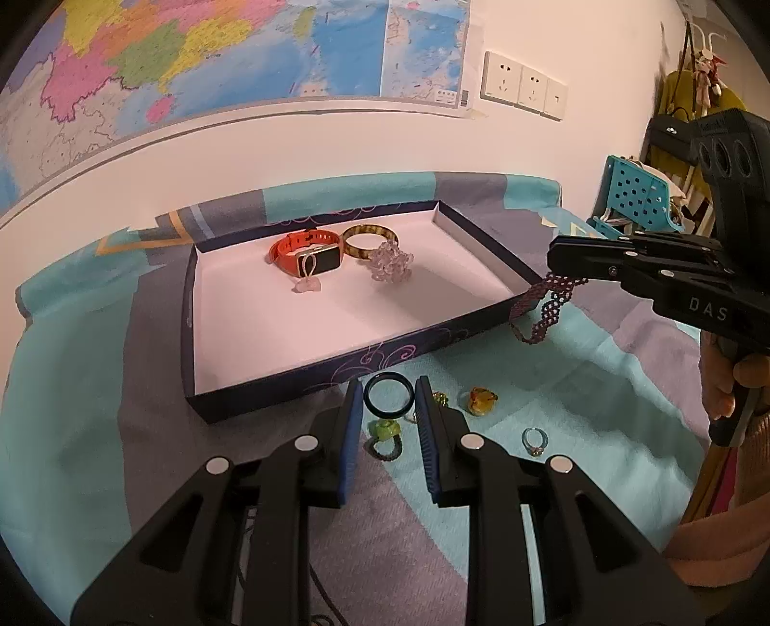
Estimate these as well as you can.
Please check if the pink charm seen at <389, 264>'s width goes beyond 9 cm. No
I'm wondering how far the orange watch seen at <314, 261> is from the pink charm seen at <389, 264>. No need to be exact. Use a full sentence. Taking depth into account, the pink charm seen at <389, 264> and the orange watch seen at <314, 261> are 7 cm apart.
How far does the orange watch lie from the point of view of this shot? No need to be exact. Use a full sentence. The distance from the camera to the orange watch is 26 cm.
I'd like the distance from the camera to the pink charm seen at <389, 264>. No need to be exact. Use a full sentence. The distance between the camera and the pink charm seen at <389, 264> comes out to 27 cm.
